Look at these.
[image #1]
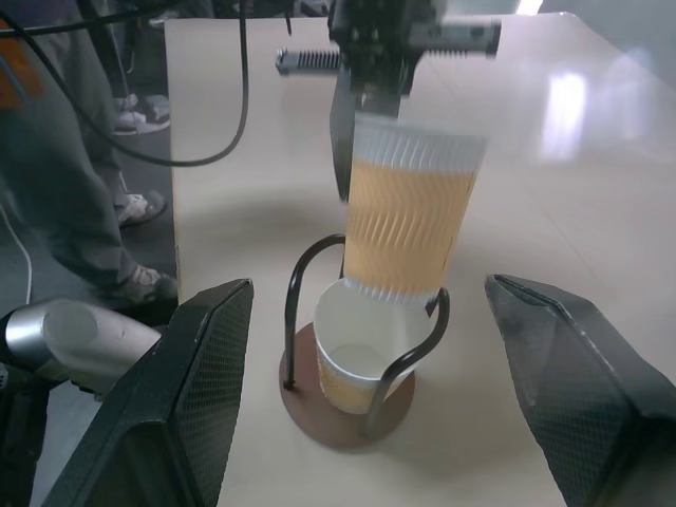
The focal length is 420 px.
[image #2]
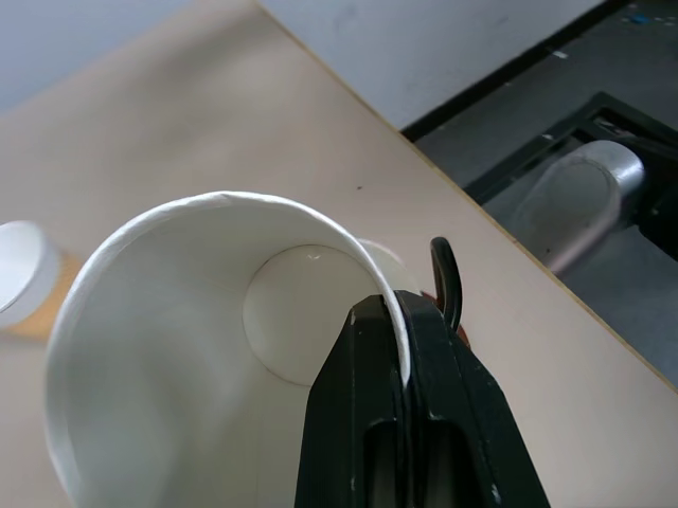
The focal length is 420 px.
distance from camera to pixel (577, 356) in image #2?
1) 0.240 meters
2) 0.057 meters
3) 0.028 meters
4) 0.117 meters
1
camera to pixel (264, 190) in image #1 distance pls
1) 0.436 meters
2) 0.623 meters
1
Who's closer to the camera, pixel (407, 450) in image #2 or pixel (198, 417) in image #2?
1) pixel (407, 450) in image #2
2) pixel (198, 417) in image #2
1
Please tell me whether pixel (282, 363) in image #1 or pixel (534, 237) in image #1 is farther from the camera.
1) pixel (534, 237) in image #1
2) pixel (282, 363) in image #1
1
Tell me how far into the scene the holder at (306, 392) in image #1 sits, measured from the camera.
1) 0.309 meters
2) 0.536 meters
1
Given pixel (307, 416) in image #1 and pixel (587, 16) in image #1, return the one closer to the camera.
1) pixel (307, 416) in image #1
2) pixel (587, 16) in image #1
1
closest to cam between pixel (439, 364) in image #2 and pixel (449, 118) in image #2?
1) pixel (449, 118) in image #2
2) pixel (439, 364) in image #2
2
